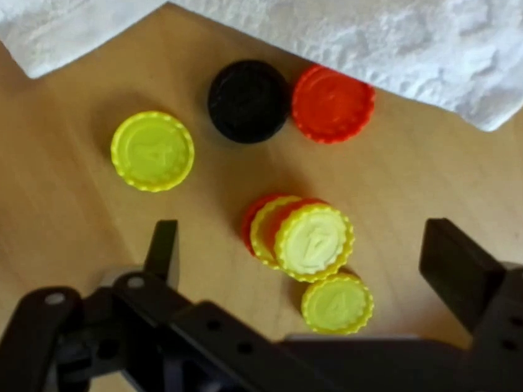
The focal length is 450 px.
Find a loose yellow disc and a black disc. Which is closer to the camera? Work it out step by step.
Loose yellow disc: at (338, 304), depth ≈ 20.2 cm
Black disc: at (248, 101), depth ≈ 17.1 cm
Depths: 17.1 < 20.2
Closer to the camera: black disc
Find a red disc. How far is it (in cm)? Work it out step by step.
Position in the image: (332, 104)
Endpoints: (293, 92), (367, 123)
Apparent span = sqrt((367 - 293)^2 + (123 - 92)^2) = 80 px
Real span ≈ 3.1 cm
Distance from the camera = focal length * real span / apparent span = 450 * 3.1 / 80 = 17.4 cm
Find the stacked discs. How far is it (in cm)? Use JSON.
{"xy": [314, 241], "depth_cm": 17.3}
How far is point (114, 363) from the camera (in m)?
0.115
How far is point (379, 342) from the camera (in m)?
0.096
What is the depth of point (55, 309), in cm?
10.3
